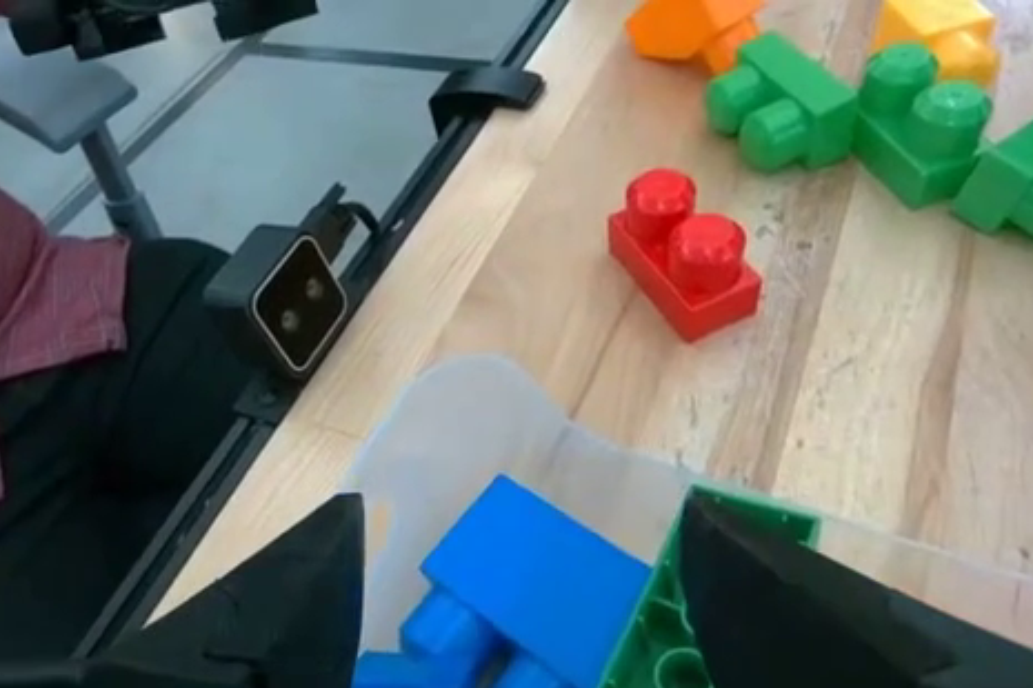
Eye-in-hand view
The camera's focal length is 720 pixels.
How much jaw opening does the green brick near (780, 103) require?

About 2.4 inches.

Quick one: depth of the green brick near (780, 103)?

About 11.9 inches.

